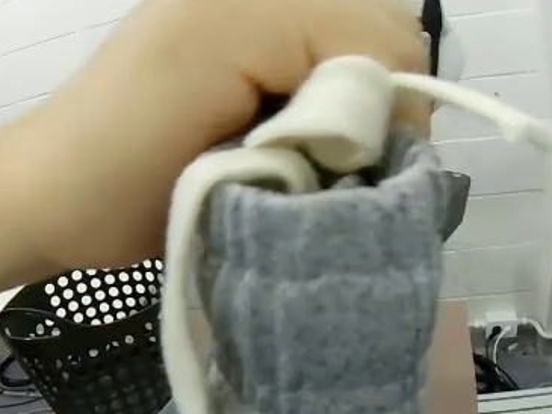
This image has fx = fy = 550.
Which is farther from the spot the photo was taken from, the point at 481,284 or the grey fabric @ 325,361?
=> the point at 481,284
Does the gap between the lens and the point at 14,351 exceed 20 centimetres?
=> yes
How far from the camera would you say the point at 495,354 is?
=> 189.2 centimetres
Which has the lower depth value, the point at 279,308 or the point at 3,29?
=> the point at 279,308
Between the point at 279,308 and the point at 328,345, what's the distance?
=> 0.8 centimetres
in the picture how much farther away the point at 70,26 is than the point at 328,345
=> 168.4 centimetres
